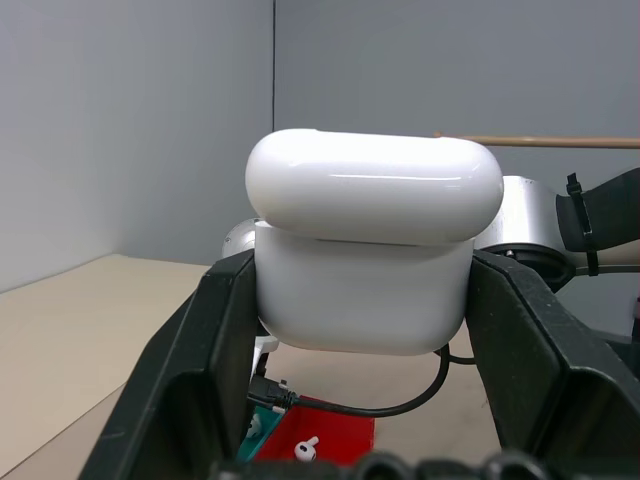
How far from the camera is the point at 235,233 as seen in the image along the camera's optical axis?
0.991 ft

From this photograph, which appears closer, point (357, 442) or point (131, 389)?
point (131, 389)

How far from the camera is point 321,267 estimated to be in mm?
85

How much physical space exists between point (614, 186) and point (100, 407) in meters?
0.442

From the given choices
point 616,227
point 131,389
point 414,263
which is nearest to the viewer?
point 131,389

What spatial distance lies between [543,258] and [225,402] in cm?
23.6

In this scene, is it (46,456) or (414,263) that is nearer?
(414,263)

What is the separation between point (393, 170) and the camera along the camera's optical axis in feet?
0.241

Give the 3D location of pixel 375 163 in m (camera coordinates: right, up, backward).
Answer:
(0.010, 0.015, -0.074)

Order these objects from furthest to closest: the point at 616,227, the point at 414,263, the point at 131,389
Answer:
the point at 616,227
the point at 414,263
the point at 131,389

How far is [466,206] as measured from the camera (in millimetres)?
72

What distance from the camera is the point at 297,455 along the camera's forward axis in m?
0.292

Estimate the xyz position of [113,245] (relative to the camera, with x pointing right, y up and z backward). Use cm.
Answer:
(-44.1, -0.8, -83.8)

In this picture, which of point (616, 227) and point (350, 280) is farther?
point (616, 227)

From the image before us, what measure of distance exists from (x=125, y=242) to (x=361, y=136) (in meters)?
0.895

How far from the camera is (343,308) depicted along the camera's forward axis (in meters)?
0.088

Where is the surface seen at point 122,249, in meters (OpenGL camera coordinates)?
(-0.431, -0.017, -0.856)

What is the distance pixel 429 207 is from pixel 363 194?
12mm

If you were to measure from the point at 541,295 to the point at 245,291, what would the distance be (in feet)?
0.190

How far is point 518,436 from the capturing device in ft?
0.219

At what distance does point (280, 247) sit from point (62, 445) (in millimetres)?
343

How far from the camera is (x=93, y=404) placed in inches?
14.30

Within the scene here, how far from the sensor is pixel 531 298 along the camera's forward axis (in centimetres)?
7.1
